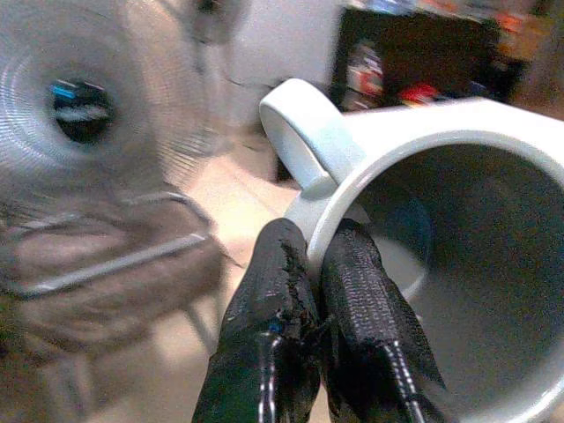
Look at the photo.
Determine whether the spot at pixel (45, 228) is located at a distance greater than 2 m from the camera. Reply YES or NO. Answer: NO
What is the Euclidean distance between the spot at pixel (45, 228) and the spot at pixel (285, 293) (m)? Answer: 0.756 m
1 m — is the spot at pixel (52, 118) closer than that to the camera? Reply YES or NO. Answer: YES
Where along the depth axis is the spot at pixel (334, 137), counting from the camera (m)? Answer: 0.089 m
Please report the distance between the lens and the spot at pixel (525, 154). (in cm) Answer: 7.4 cm
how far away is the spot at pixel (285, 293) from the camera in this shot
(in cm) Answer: 6.1 cm
